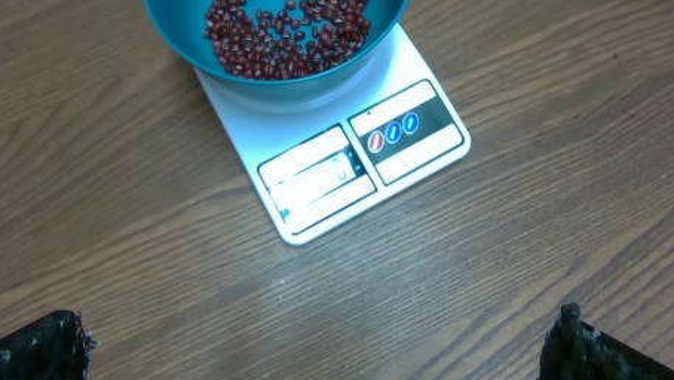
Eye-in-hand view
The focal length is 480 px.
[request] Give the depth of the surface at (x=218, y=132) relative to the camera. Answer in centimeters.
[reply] The surface at (x=218, y=132) sits about 37 centimeters away.
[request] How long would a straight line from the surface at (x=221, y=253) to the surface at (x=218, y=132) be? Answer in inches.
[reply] I'd say 4 inches.
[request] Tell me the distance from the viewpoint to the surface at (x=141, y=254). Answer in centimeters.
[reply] Close to 35 centimeters.
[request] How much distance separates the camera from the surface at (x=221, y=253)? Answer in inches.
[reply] The camera is 14 inches from the surface at (x=221, y=253).
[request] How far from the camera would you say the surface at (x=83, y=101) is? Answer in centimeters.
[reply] I'd say 38 centimeters.
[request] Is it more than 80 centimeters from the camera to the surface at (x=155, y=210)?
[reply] no
